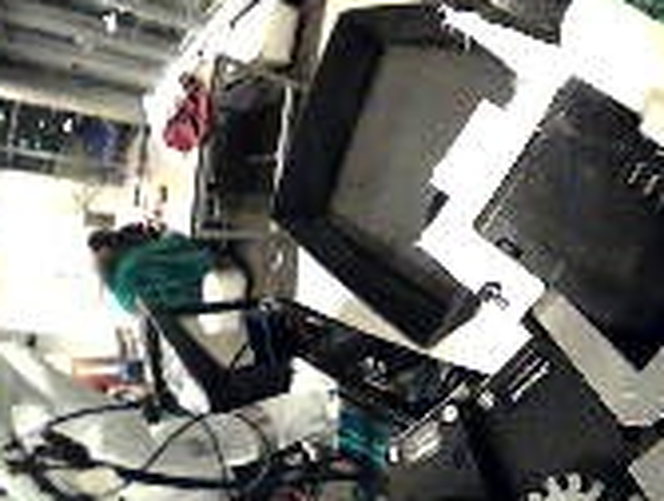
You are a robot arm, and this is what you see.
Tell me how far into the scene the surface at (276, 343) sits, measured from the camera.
1.551 meters
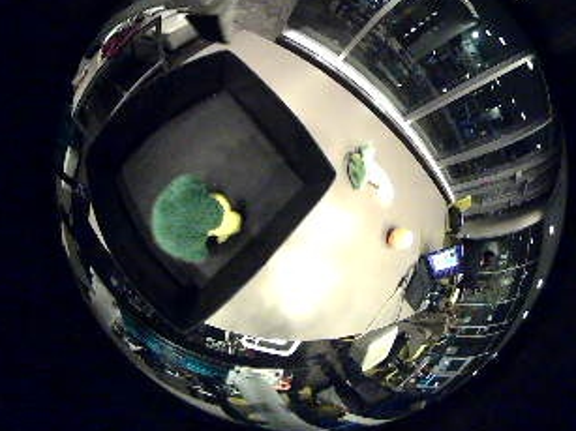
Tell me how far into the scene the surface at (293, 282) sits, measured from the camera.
0.365 meters
